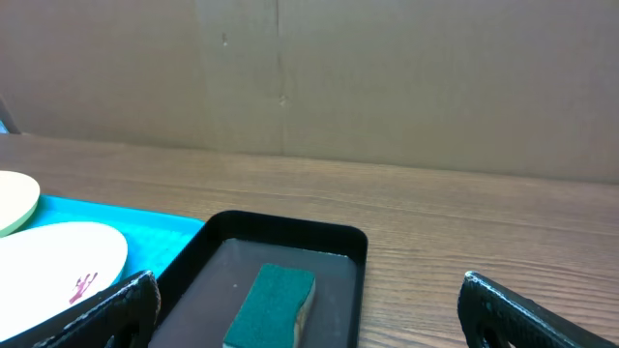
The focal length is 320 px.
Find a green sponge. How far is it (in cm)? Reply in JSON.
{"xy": [269, 320], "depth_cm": 25.6}
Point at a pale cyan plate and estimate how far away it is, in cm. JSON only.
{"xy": [63, 259], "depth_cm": 35.9}
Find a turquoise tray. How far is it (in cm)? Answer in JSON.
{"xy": [158, 232], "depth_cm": 41.2}
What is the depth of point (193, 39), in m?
0.579
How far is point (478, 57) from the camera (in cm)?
50.0
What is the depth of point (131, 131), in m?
0.716
